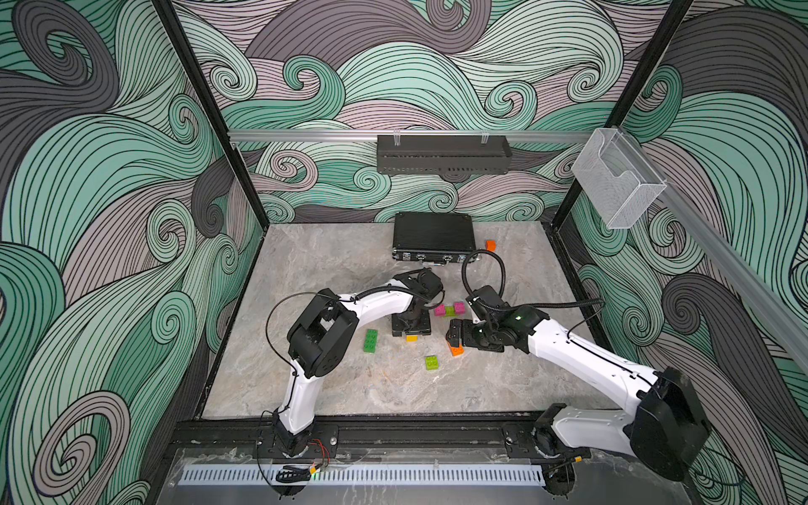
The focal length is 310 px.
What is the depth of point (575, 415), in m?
0.606
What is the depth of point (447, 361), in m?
0.884
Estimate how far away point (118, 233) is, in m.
0.618
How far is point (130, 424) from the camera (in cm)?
64.6
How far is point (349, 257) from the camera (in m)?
1.134
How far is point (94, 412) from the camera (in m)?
0.567
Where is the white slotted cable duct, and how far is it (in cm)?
(437, 474), 71.1 cm
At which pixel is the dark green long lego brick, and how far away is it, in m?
(371, 338), 0.910 m
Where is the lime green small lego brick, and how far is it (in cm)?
(431, 362), 86.3 cm
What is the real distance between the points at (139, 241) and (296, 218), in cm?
62.5
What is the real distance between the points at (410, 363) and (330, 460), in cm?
30.1
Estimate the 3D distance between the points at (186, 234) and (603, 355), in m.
0.974
